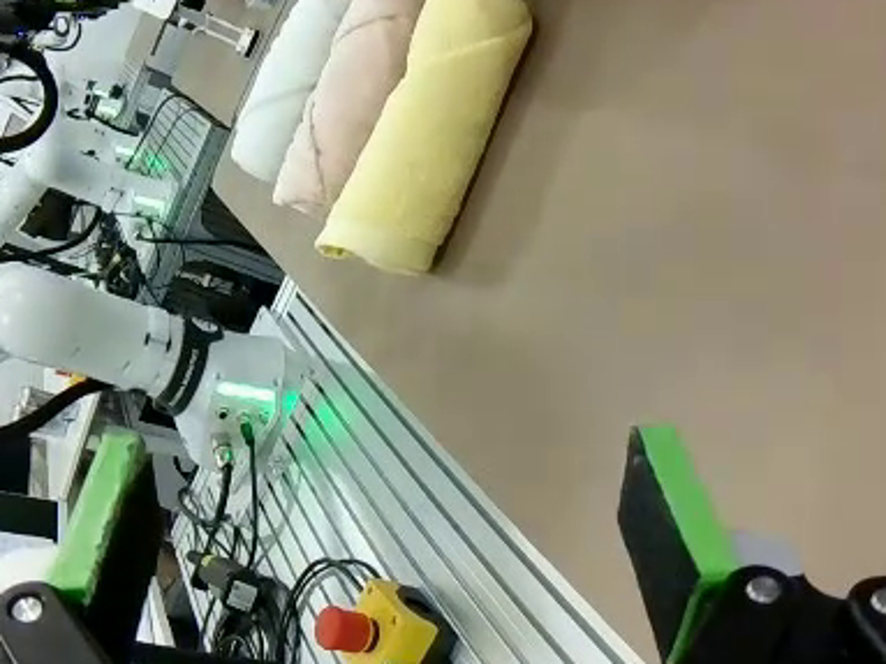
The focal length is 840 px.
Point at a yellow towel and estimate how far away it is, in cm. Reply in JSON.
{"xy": [429, 121], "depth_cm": 55.6}
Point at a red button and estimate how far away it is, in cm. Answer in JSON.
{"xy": [336, 628], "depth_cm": 63.0}
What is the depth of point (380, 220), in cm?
56.0
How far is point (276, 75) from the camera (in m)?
0.854
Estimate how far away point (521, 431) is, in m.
0.459
